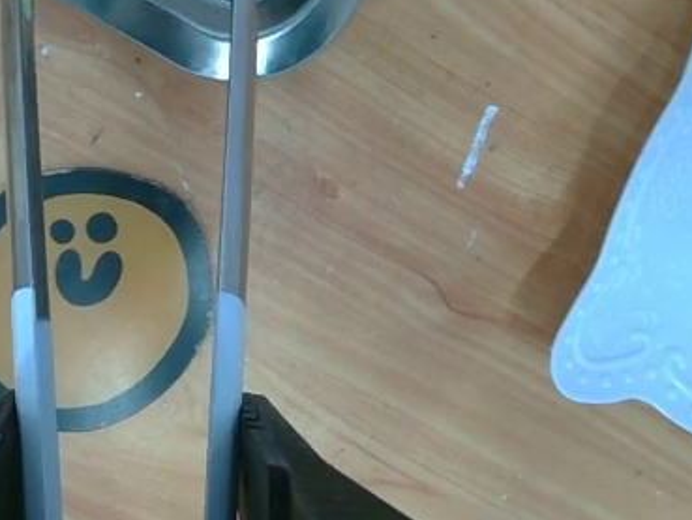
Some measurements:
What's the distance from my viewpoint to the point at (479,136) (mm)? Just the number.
263
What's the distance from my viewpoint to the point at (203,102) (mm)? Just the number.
239
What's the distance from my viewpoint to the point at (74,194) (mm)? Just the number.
235
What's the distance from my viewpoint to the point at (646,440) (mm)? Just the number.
310
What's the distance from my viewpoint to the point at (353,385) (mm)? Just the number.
277
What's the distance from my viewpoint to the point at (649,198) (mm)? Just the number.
264
